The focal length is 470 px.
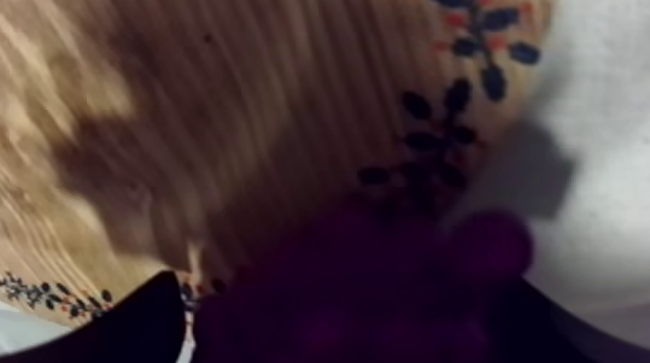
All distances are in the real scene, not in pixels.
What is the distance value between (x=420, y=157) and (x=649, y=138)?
0.232 feet

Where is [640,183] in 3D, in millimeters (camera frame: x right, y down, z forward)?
(97, 1, 121)

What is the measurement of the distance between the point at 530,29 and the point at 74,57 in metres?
0.114

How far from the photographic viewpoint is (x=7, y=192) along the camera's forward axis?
14.6 cm

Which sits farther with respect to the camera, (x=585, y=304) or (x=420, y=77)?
(x=585, y=304)

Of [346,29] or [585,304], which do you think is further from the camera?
[585,304]

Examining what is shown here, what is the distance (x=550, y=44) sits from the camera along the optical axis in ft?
0.330

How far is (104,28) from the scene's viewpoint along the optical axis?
10.7 centimetres

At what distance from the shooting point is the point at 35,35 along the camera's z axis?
10.9cm

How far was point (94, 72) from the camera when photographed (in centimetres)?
11.5

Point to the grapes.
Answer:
(343, 318)

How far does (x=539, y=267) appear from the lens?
0.474ft

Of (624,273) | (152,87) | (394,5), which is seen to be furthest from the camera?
(624,273)

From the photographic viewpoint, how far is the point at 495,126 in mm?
104

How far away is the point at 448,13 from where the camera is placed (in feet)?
0.299

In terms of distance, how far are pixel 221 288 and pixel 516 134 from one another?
4.29 inches

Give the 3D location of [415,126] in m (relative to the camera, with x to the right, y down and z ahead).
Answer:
(0.021, -0.013, 0.109)
